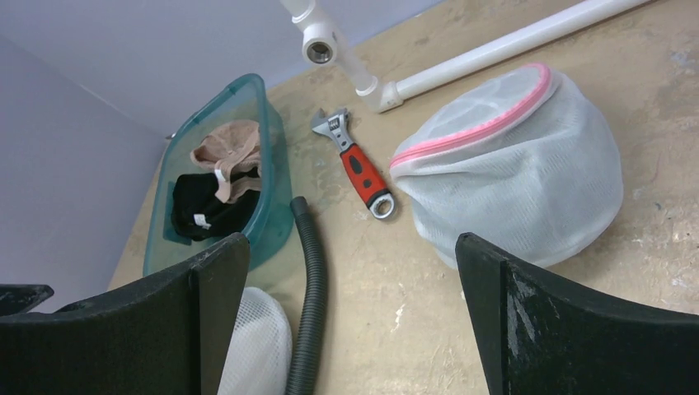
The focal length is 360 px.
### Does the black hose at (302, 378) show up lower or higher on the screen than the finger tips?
lower

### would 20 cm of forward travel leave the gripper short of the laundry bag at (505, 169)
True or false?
false

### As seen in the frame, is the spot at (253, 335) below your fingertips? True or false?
true

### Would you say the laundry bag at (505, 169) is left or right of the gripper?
right

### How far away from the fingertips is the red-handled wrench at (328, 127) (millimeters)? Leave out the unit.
414

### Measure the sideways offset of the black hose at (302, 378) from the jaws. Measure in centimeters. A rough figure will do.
left 5

